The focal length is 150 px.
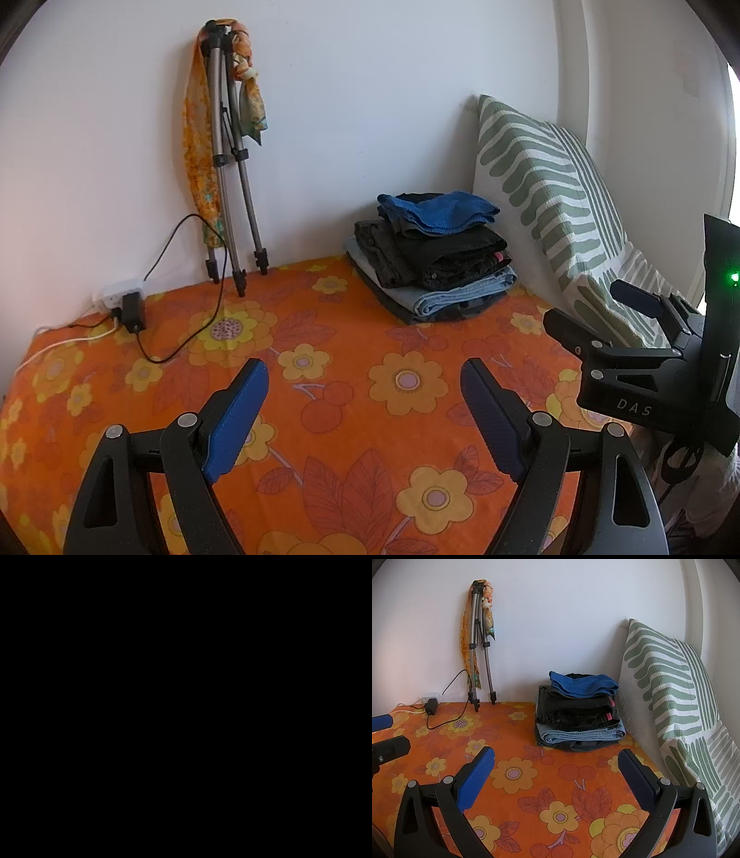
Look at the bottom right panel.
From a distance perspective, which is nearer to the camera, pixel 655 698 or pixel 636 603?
pixel 655 698

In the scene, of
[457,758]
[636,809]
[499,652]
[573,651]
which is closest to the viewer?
[636,809]

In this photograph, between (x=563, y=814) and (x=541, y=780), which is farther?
(x=541, y=780)

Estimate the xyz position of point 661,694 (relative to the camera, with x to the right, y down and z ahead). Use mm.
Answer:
(332, -45, 385)

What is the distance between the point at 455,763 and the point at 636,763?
36.6 cm

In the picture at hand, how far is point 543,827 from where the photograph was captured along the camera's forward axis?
187mm

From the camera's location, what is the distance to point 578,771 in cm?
31.4

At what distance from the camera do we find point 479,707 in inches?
20.27

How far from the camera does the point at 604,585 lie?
437 millimetres

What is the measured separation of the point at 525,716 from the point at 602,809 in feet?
1.279

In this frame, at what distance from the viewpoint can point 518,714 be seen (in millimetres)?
524

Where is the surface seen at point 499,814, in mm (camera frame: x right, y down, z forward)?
(-98, 185, 198)

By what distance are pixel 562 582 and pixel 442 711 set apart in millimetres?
707

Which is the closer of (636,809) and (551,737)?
(636,809)

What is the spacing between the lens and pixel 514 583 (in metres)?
0.396

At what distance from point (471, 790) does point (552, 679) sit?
1.229ft

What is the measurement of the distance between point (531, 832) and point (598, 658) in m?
0.617

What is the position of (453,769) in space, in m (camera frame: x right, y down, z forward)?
(-0.236, 0.141, 0.265)

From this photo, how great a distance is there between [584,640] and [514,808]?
58.8cm

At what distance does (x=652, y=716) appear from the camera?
0.423m

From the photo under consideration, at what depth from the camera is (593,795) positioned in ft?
0.833

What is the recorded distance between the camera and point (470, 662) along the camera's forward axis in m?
0.442

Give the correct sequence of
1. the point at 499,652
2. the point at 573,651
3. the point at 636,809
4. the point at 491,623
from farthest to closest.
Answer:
1. the point at 573,651
2. the point at 499,652
3. the point at 491,623
4. the point at 636,809
